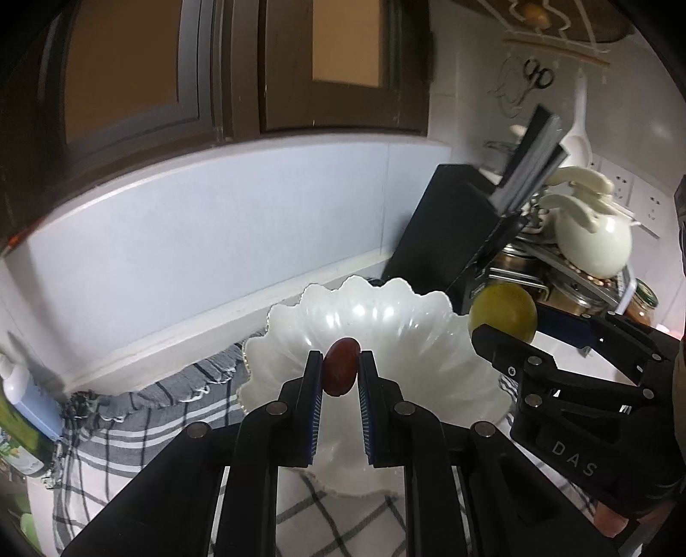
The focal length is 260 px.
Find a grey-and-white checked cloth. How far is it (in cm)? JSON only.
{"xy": [142, 411], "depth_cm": 23.6}
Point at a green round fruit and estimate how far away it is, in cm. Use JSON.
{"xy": [503, 312], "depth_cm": 12.6}
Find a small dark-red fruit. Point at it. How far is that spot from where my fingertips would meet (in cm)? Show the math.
Where the fingertips would meet: pixel (339, 359), depth ≈ 13.1 cm
Small dark-red fruit: pixel (340, 366), depth ≈ 11.5 cm
Forward = object depth − fingertip depth = 11.5 − 13.1 = -1.6 cm
Right of the fingertips ≈ 0.0 cm
Down from the fingertips ≈ -0.1 cm
Total distance = √(forward² + right² + down²) = √((-1.6)² + 0.0² + (-0.1)²) = 1.6 cm
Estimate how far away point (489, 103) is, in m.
0.388
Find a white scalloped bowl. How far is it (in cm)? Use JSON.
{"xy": [275, 343], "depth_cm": 29.2}
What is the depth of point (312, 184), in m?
0.315
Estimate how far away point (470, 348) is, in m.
0.287
